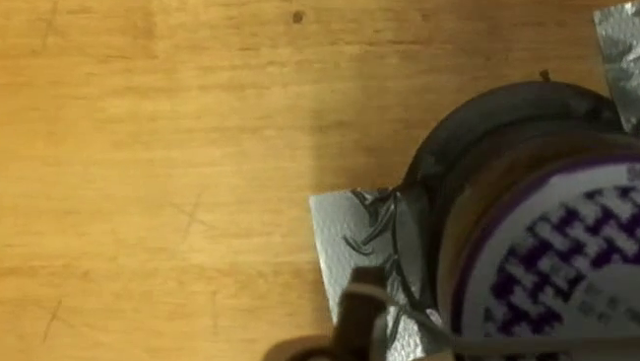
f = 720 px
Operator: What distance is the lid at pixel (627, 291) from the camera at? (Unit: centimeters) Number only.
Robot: 13
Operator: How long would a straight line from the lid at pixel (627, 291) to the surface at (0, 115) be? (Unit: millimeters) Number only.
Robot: 242
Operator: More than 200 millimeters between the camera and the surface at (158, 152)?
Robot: Yep
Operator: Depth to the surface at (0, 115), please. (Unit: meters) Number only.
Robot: 0.29
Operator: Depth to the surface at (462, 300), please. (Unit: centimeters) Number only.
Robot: 14
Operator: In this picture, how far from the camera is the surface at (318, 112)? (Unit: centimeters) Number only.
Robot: 27
